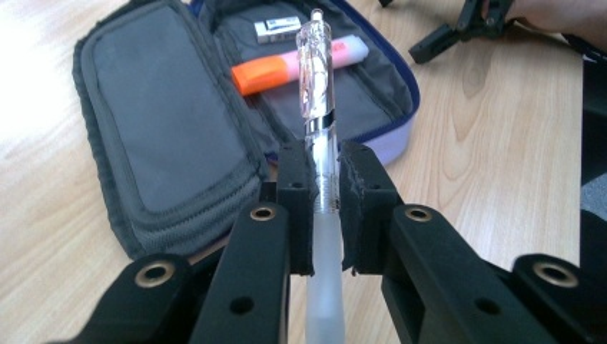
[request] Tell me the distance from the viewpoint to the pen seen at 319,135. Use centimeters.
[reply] About 10.4 centimeters.
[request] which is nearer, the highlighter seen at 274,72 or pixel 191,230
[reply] Pixel 191,230.
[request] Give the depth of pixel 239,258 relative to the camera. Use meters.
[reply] About 0.062 meters.
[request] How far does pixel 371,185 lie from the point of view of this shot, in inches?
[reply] About 3.2 inches.
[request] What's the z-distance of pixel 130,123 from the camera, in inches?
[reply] About 8.5 inches.
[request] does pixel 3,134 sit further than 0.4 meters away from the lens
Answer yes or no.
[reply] No.
